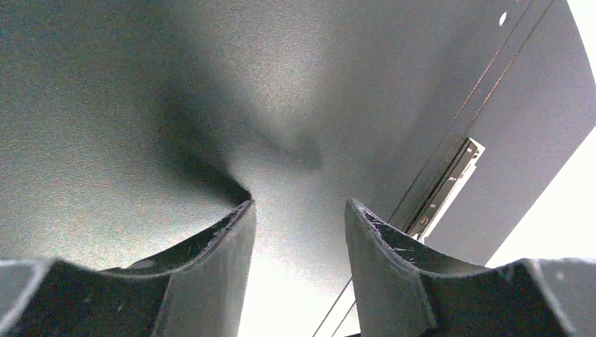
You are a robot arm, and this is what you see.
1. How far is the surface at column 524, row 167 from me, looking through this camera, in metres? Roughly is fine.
0.30 m
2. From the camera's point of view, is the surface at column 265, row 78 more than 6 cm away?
yes
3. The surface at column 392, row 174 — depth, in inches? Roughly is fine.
8 in
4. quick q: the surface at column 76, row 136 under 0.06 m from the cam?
no
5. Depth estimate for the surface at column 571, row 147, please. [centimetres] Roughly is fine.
34 cm
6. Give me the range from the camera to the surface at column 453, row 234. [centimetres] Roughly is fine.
29 cm
